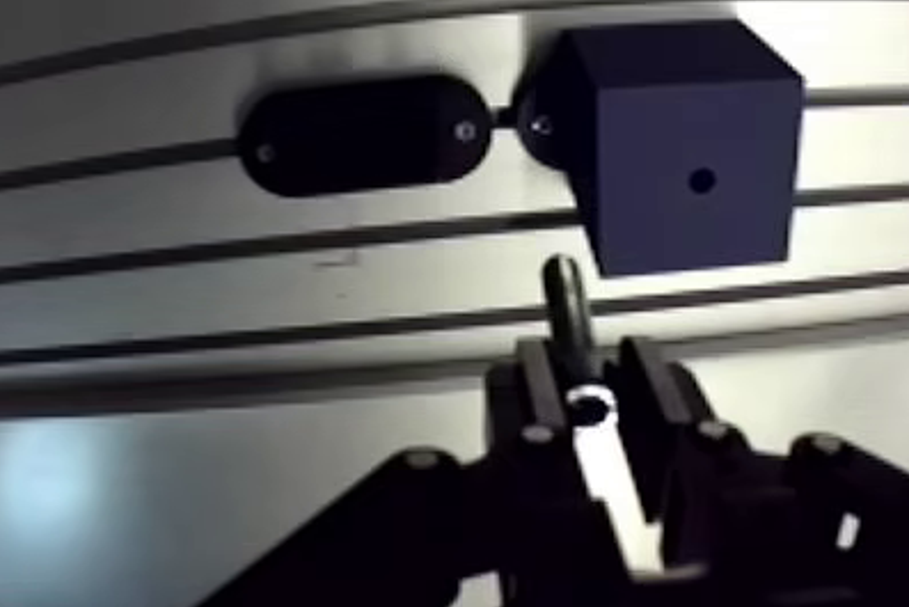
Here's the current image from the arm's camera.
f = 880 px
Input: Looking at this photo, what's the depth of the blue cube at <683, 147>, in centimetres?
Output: Roughly 29.0 cm from the viewpoint.
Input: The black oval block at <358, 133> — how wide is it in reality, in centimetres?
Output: 4.5 cm
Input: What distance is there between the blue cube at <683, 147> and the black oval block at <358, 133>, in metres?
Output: Around 0.128 m, point to point.
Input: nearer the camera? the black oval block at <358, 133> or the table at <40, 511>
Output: That's the black oval block.
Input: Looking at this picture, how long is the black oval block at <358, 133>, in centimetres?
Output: Around 10.6 cm, longest side.
